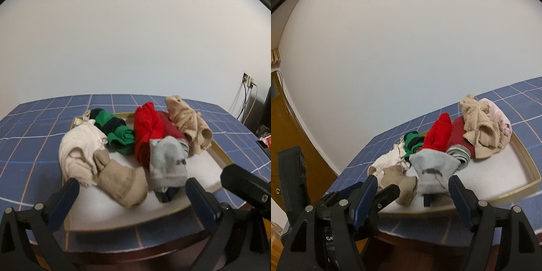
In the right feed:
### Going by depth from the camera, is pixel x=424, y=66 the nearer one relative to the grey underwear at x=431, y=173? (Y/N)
N

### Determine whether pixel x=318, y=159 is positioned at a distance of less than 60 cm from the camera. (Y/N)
N

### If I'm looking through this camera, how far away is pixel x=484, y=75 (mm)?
approximately 444 mm

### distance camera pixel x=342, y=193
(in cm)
approximately 18.1 cm

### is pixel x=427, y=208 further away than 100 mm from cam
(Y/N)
Y

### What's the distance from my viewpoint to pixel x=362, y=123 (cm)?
approximately 87.2 cm

